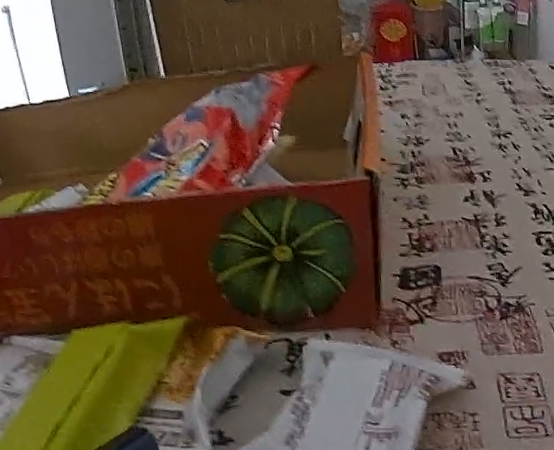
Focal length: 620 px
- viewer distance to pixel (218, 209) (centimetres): 23.6
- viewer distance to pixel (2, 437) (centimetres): 18.9
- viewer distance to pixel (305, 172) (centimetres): 42.4
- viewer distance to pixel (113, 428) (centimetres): 19.1
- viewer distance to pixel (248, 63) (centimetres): 123.4
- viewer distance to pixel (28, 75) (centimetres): 278.5
